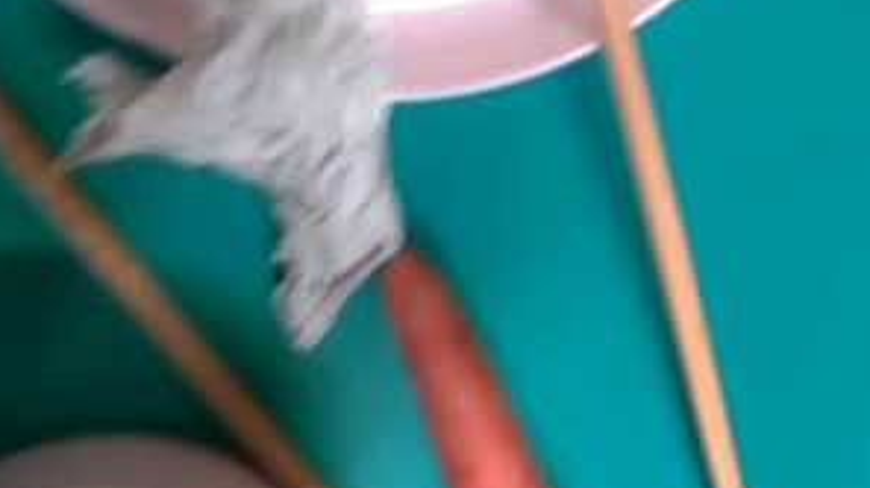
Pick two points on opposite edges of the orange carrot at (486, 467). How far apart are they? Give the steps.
Actual span ≈ 2.1 cm
Opposite edges: (446, 484), (531, 450)
Span in the image = √((531 - 446)² + (484 - 450)²) = 92 px
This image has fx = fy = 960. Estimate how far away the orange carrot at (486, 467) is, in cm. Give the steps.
Depth = focal length × actual span / span in the image = 960 × 2.1 / 92 = 21.9 cm
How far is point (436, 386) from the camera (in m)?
0.215
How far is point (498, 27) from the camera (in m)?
0.195
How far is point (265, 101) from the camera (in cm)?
16.7
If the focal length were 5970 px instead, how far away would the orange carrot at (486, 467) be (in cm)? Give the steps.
Depth = focal length × actual span / span in the image = 5970 × 2.1 / 92 = 136.3 cm
